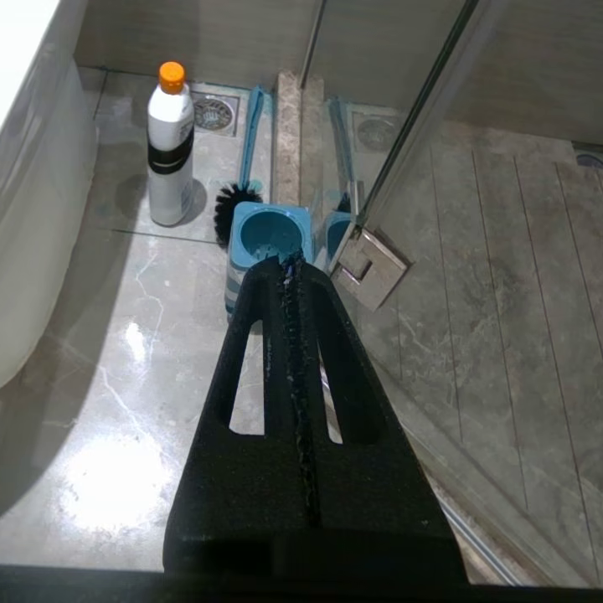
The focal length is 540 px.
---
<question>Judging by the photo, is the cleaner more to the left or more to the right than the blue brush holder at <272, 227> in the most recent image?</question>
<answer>left</answer>
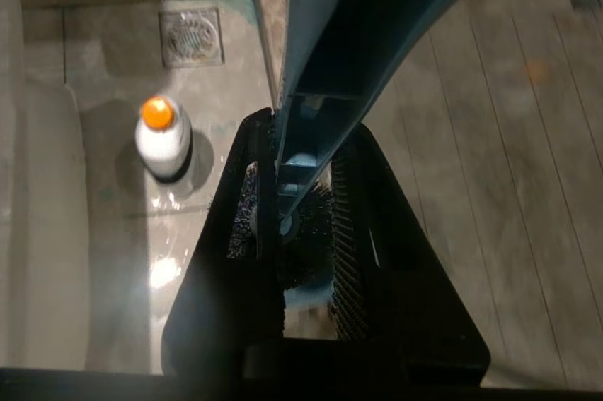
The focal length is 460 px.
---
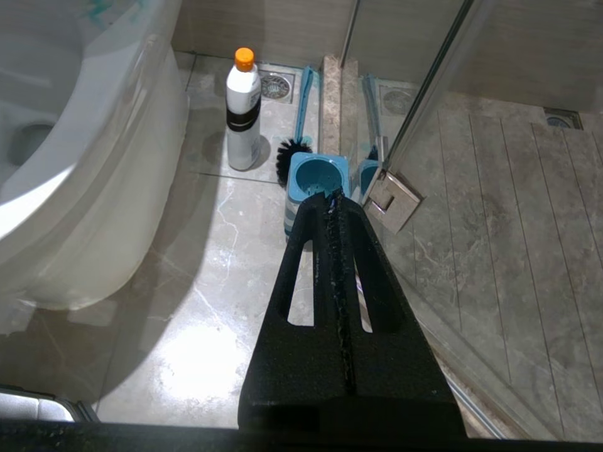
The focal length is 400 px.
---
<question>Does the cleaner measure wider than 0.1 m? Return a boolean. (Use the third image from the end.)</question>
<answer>false</answer>
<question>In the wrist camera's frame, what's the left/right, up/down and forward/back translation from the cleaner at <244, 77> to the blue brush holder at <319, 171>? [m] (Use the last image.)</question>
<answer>right: 0.131 m; down: 0.157 m; forward: 0.032 m</answer>
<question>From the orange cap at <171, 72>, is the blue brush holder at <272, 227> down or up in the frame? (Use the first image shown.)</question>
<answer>down</answer>
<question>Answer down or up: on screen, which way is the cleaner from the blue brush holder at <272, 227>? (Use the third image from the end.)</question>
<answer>up</answer>
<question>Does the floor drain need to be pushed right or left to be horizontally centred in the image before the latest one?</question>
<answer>right</answer>
